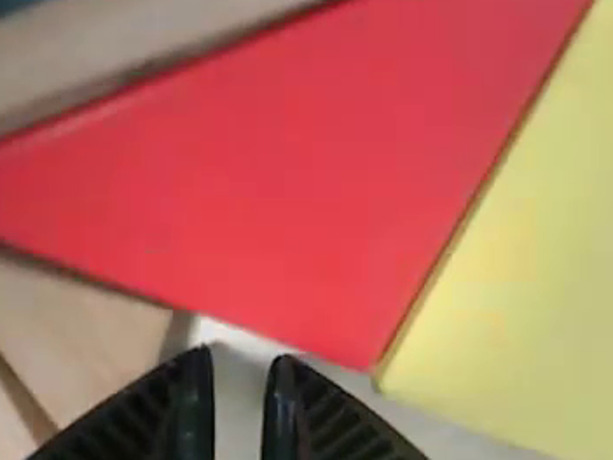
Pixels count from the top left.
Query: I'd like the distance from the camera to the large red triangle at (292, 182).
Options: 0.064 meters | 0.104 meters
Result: 0.104 meters
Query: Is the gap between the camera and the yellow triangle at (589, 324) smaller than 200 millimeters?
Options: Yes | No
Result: Yes
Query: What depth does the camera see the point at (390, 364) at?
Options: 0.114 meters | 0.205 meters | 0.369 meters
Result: 0.114 meters
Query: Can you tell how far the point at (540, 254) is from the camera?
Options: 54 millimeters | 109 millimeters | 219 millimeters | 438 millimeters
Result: 109 millimeters
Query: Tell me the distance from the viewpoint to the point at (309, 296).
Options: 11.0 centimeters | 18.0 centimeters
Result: 11.0 centimeters
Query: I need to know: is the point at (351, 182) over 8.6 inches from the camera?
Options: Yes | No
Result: No
